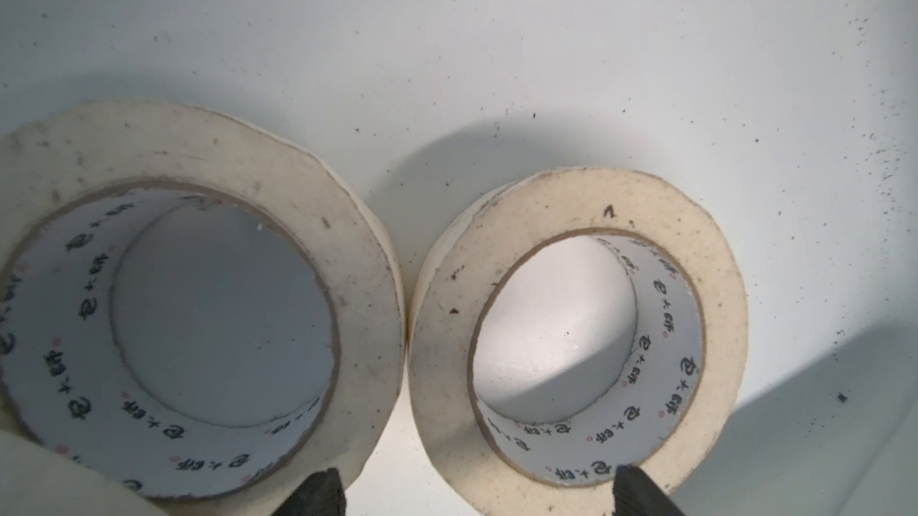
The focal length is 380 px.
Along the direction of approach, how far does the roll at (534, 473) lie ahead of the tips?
0.014 m
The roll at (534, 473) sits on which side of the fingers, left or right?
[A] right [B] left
A
